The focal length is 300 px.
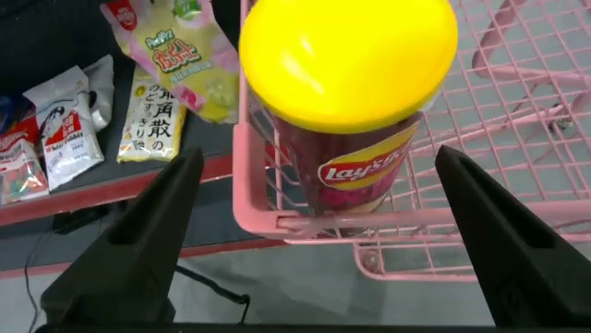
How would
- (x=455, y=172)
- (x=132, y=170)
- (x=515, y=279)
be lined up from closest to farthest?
(x=515, y=279) → (x=455, y=172) → (x=132, y=170)

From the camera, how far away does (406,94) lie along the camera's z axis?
8.6 centimetres

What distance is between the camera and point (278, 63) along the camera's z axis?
0.09 meters

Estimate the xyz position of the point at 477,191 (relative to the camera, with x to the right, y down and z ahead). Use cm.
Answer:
(5.7, 0.8, 9.6)

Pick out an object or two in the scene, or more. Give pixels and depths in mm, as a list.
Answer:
- red can [346,83]: 88 mm

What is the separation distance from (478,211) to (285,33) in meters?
0.08

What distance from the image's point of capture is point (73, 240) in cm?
105.8

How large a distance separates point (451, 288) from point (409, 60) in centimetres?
78.8

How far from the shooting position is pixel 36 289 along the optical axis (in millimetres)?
1099

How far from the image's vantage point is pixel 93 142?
22.40 inches

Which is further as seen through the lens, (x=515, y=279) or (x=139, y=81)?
(x=139, y=81)

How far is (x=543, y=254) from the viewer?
2.91 inches

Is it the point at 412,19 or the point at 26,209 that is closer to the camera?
the point at 412,19

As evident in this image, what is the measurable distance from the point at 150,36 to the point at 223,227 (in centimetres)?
59.5

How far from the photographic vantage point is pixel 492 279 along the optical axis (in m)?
0.09

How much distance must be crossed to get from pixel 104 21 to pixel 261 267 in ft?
2.29

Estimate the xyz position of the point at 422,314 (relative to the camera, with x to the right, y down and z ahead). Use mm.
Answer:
(301, 347, 728)

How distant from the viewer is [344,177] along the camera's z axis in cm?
13.0
